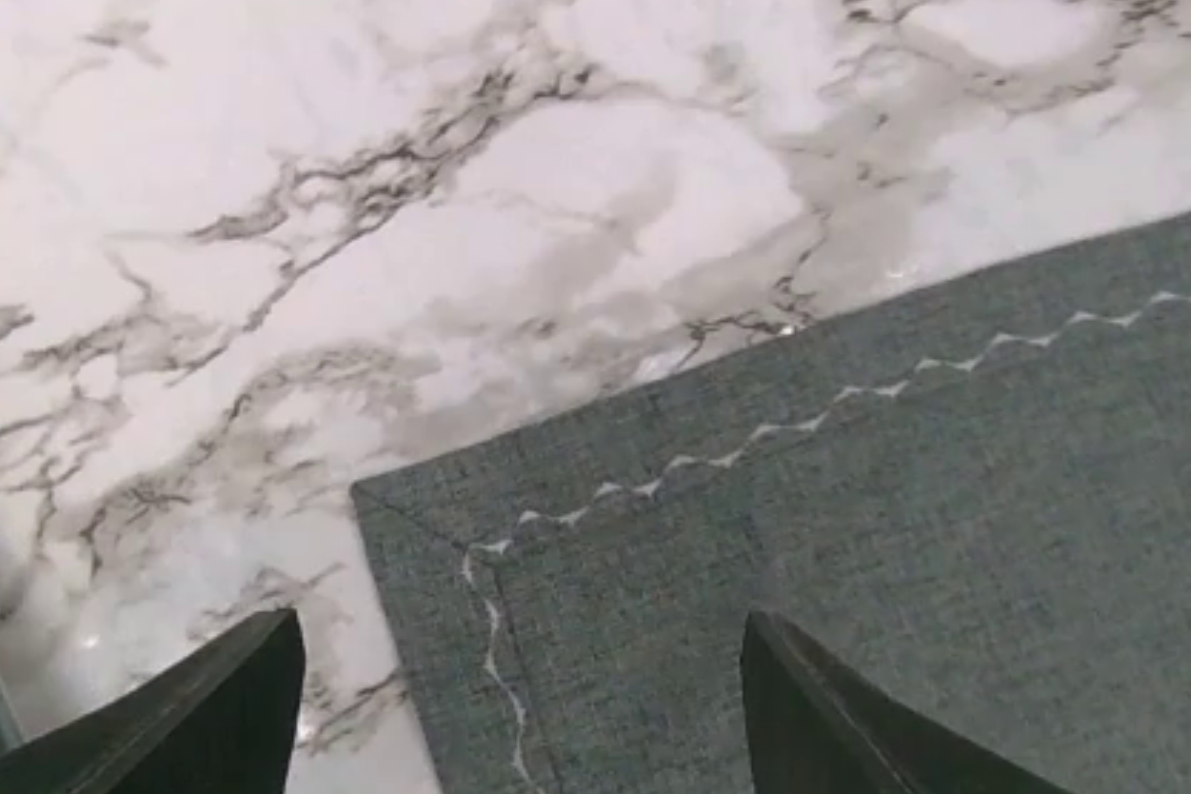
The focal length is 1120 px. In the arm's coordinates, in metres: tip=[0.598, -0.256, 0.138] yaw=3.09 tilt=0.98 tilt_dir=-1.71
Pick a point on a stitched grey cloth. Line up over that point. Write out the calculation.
Stitched grey cloth: at (1121, 498)
Where the gripper would land: (476, 626)
Gap right in the picture ≈ 0.161 m
Gap up in the picture ≈ 0.031 m
Picture right, in the arm's axes = (cos(yaw), sin(yaw)) = (cos(3.09), sin(3.09)) = (-0.999, 0.052)
Picture up, in the arm's axes = (-sin(yaw), cos(yaw)) = (-0.052, -0.999)
Move = gap right * picture right + gap up * picture up = 0.161 * (-0.999, 0.052) + 0.031 * (-0.052, -0.999) = (-0.162, -0.023) m
Target = tip + move = (0.598, -0.256) + (-0.162, -0.023) = (0.436, -0.279) m
Length of the move = sqrt((-0.162)^2 + (-0.023)^2) = 0.164 m
Lined up already (within 0.02 m)? 0.164 >= 0.02, so no
